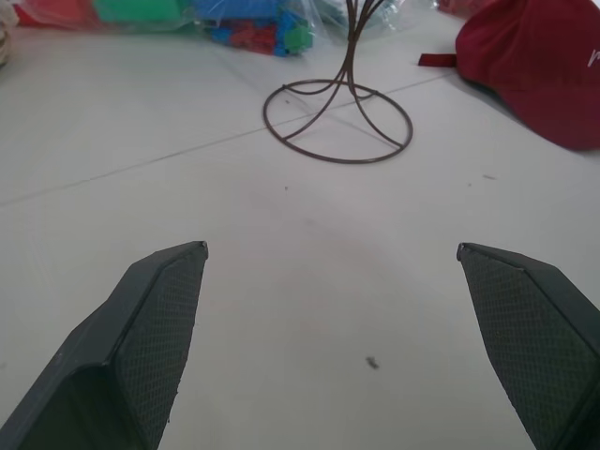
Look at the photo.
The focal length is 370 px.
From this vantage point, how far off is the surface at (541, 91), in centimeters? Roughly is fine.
About 41 centimeters.
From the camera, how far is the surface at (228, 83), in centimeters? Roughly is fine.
It's about 41 centimeters away.
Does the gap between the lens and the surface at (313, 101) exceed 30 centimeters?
Yes.
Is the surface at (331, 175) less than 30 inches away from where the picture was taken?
Yes.
